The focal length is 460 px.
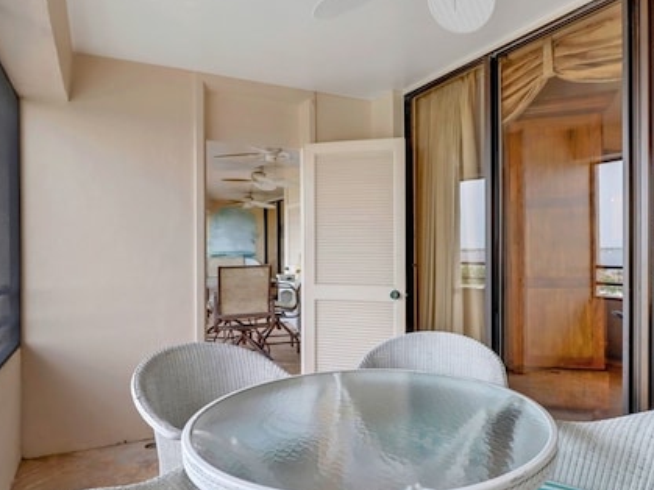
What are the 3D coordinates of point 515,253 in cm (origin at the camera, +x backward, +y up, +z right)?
(-271, -5, 115)

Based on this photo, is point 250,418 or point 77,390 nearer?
point 250,418

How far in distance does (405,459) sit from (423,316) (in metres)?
2.39

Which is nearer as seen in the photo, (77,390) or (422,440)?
(422,440)

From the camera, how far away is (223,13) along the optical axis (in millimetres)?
2514

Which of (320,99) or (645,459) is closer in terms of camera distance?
(645,459)

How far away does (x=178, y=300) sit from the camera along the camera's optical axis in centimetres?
321

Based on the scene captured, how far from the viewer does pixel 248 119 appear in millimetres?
3531

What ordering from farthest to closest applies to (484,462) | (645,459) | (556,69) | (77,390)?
(77,390) → (556,69) → (645,459) → (484,462)

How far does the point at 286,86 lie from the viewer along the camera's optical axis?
3556 millimetres

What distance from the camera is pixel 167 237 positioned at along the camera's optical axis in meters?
3.21

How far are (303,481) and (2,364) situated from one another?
210 centimetres

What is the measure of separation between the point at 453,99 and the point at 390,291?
1403mm

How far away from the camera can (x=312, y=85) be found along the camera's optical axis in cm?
352

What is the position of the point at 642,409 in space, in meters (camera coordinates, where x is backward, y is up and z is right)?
(-1.89, -0.73, 1.40)

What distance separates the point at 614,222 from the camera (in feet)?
7.15

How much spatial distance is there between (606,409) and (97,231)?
3.19 metres

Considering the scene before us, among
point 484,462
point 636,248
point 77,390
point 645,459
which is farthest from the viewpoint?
point 77,390

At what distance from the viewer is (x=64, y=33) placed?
2491 millimetres

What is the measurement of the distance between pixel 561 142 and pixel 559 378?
1.44 m

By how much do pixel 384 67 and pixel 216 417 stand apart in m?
2.60

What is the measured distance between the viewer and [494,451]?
1.06m

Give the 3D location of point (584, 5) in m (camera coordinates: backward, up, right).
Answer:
(-2.23, 1.17, 1.26)
